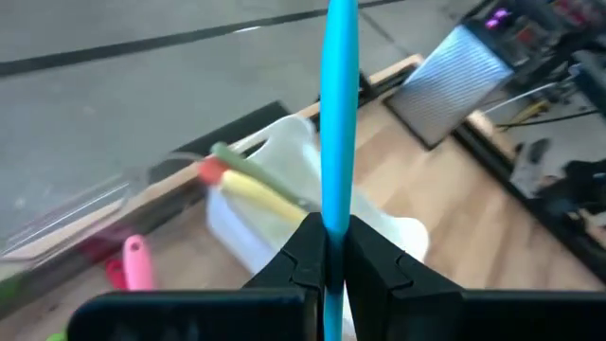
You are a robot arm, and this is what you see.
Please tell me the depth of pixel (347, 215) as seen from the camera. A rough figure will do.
Looks like 9 centimeters.
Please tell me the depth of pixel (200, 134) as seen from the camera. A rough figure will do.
Looks like 139 centimeters.
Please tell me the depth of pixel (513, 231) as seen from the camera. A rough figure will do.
Looks like 52 centimeters.
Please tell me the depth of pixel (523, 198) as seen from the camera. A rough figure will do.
Looks like 57 centimeters.
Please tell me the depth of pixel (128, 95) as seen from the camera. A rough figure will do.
Looks like 135 centimeters.
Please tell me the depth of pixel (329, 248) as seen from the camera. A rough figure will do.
Looks like 9 centimeters.
